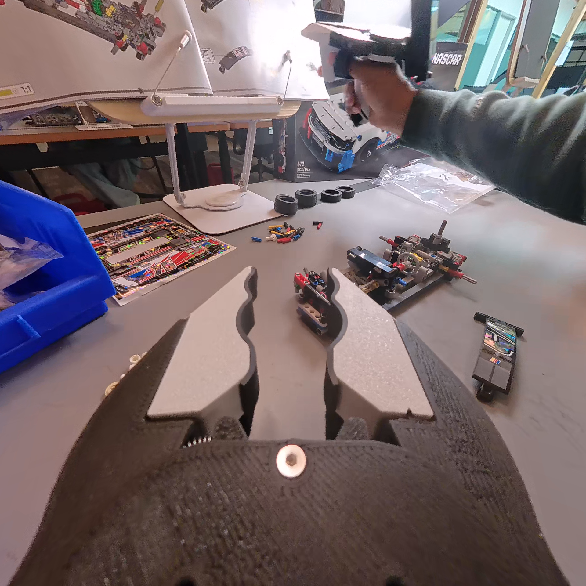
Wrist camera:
<question>Looking at this photo, what's the depth of point (97, 54)? Give it in inches.</question>
<answer>The estimated depth of point (97, 54) from the camera is 10.5 inches.</answer>
<question>Now determine: point (16, 435) or point (20, 61), which is farther from the camera?</question>
<answer>Ranking point (16, 435) and point (20, 61) by depth, the farther comes out as point (20, 61).</answer>
<question>Need the farther of point (363, 350) and point (26, 124) from the camera.</question>
<answer>Of the two, point (363, 350) and point (26, 124), the farther is point (26, 124).</answer>
<question>Point (422, 398) is how far from the camera? Give it in inches.</question>
<answer>By my estimate, point (422, 398) is 2.6 inches from the camera.</answer>
<question>How far away from the viewer does point (351, 396) sit? Give it in inches.</question>
<answer>In camera coordinates, point (351, 396) has a depth of 2.7 inches.</answer>
<question>Please give distance of point (20, 61) from point (351, 396). Give it in inches.</question>
<answer>The distance separating point (20, 61) and point (351, 396) is roughly 17.0 inches.</answer>
